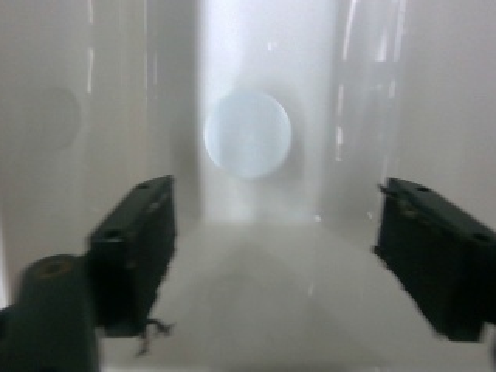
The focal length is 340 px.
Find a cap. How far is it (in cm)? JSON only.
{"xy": [247, 135], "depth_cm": 21.1}
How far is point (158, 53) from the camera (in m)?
0.20
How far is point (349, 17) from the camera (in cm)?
19.9
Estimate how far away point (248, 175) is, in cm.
21.6
